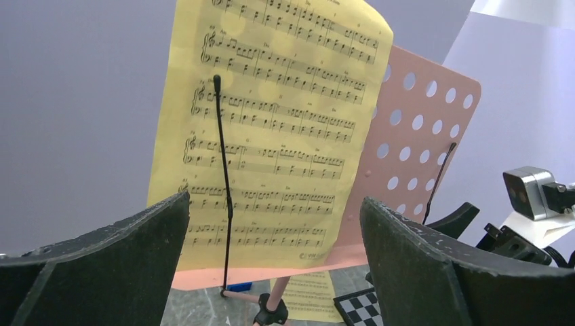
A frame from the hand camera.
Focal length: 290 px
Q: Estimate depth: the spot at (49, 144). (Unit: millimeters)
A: 631 millimeters
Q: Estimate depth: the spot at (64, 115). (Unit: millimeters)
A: 615 millimeters
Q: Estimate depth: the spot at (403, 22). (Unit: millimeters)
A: 821 millimeters
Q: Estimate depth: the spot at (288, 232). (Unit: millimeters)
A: 319 millimeters
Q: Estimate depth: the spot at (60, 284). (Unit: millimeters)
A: 64 millimeters
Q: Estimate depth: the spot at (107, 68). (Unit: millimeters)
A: 600 millimeters
